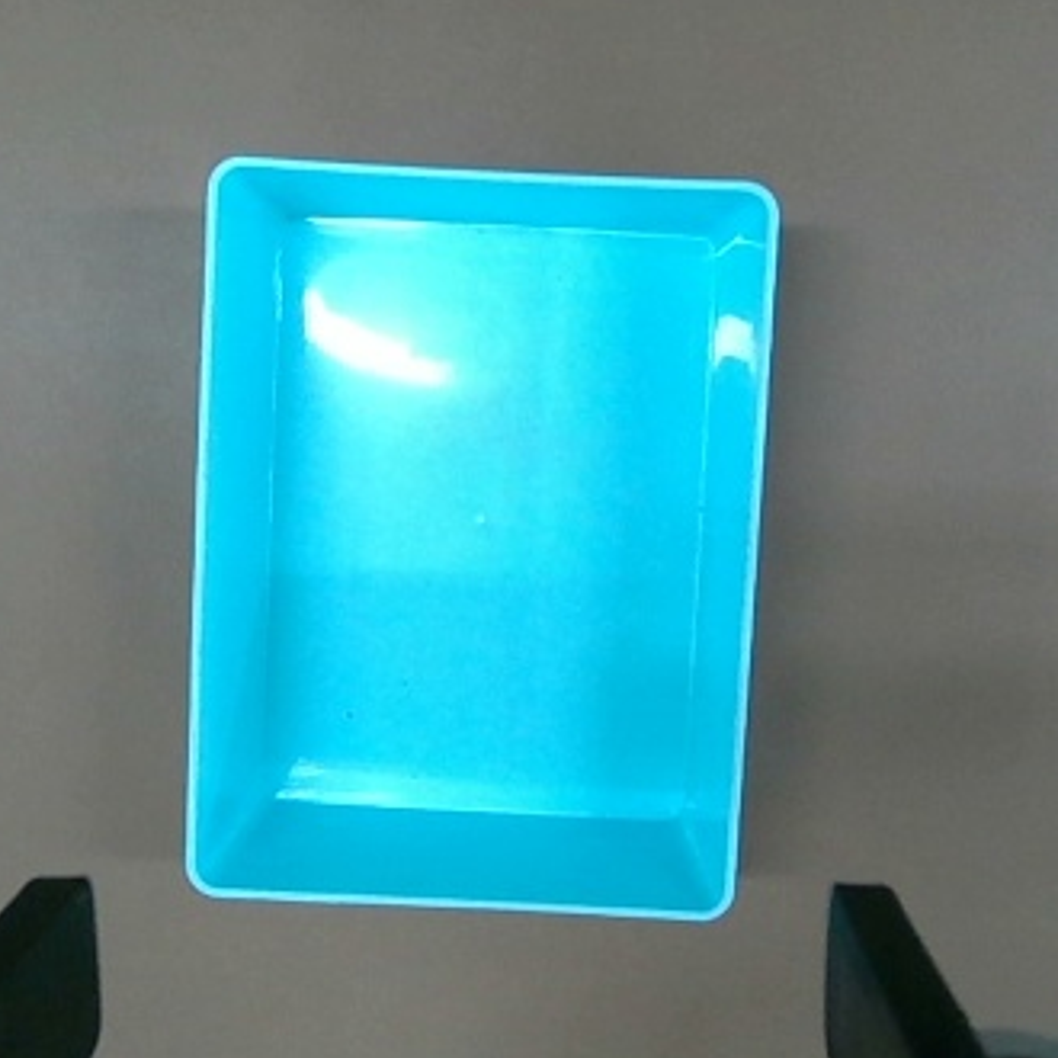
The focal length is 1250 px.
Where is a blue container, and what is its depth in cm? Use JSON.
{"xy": [482, 383], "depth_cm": 63.0}
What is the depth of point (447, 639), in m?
0.638
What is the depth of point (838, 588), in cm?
63.8
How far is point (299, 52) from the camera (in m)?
0.618
